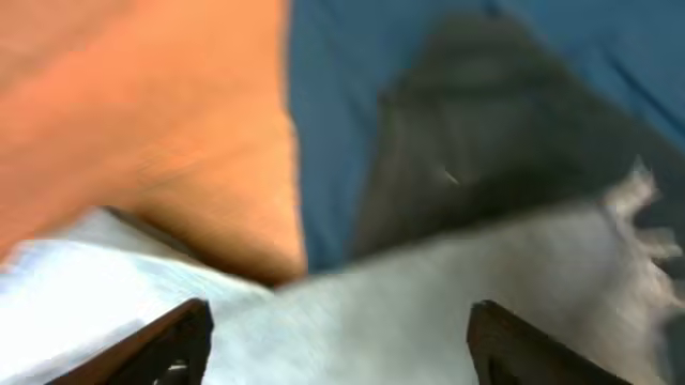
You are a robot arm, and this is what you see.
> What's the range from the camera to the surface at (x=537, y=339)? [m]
Approx. 0.069 meters.
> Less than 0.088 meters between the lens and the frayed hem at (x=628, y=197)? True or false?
False.
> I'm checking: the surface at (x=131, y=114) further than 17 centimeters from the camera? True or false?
True.
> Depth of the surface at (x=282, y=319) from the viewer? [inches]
Approx. 9.6 inches.
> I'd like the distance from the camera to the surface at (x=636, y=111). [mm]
Approx. 186 millimeters.
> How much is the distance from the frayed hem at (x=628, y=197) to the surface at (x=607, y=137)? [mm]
Approx. 35 millimeters.
